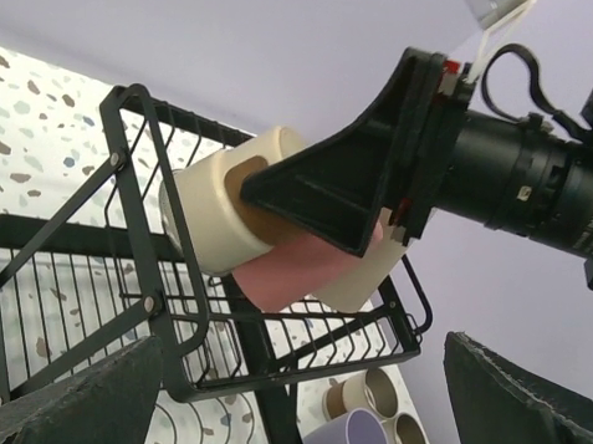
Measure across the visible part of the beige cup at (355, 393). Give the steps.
Physical span ~ 10.3 cm
Edge pixels: (324, 394), (395, 393)
Apparent span = sqrt((395 - 324)**2 + (394 - 393)**2) = 71 px
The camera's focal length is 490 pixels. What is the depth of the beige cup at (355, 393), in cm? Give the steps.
Depth = focal length * physical span / apparent span = 490 * 10.3 / 71 = 71.1 cm
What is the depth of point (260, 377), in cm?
28.4
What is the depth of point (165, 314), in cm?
25.5
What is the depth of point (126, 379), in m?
0.119
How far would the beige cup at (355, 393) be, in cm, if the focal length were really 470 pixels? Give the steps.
Depth = focal length * physical span / apparent span = 470 * 10.3 / 71 = 68.2 cm
